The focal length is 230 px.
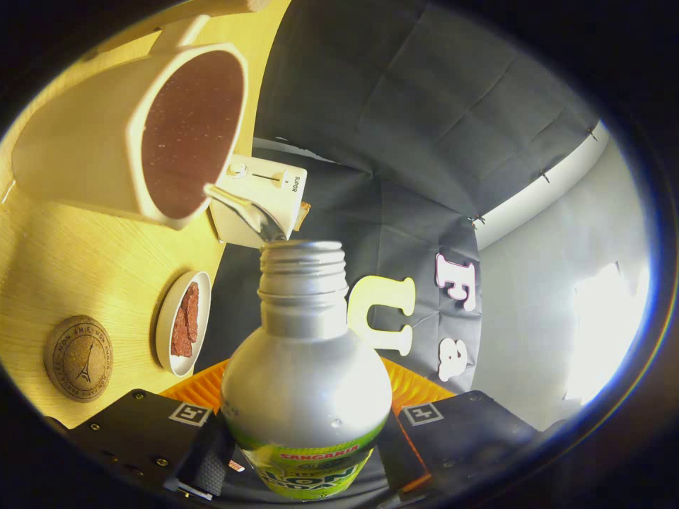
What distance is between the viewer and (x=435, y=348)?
2.789 feet

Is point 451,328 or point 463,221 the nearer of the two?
point 451,328

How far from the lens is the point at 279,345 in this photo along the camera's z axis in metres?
0.071

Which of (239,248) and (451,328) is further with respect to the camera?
(451,328)

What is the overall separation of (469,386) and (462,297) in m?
0.576

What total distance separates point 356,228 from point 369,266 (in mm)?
172

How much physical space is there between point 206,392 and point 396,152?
110.8 centimetres

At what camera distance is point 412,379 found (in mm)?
92

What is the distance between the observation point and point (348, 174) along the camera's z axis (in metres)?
0.973

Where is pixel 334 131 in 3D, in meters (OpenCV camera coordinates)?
(-0.004, -0.587, 0.844)

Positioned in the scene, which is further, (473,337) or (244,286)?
(473,337)

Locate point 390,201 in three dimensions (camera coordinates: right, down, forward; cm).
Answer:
(23.9, -27.6, 102.5)

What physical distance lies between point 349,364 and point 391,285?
78.5 centimetres

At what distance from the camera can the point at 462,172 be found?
103.3cm

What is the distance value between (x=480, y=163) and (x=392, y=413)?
4.254 feet

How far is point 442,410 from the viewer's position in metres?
0.061

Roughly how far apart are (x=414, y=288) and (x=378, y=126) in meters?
0.771

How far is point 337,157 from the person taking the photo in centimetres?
97.6

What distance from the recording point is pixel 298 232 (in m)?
0.753

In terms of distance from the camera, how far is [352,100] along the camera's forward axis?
0.687m

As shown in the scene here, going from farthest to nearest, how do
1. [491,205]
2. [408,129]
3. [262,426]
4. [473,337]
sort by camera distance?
[491,205]
[473,337]
[408,129]
[262,426]

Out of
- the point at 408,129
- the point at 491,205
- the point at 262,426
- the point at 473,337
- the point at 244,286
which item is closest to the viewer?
the point at 262,426

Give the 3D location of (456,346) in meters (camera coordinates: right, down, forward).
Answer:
(0.573, 0.483, 0.924)
